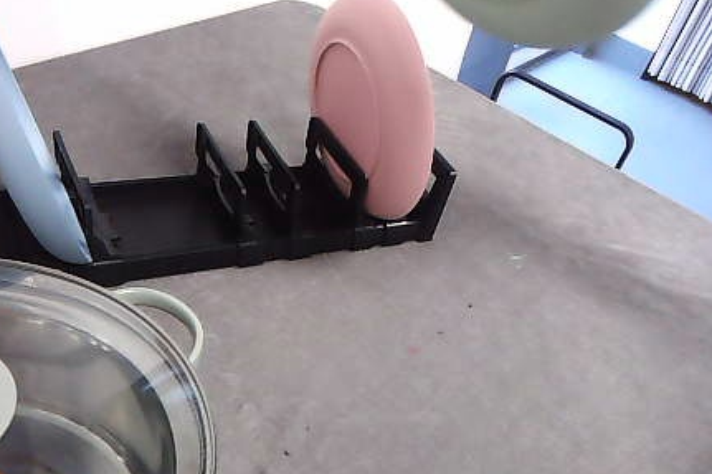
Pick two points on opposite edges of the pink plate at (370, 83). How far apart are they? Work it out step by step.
Actual span ≈ 18.3 cm
Opposite edges: (334, 2), (415, 203)
Span in pixels = √((415 - 334)² + (203 - 2)²) = 217 px
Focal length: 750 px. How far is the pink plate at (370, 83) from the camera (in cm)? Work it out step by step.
Distance from the camera = focal length × actual span / span in pixels = 750 × 18.3 / 217 = 63.2 cm
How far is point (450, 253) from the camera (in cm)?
73.9
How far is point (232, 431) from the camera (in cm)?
53.1
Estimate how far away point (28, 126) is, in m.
0.505
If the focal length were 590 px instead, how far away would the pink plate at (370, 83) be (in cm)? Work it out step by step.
Distance from the camera = focal length × actual span / span in pixels = 590 × 18.3 / 217 = 49.8 cm
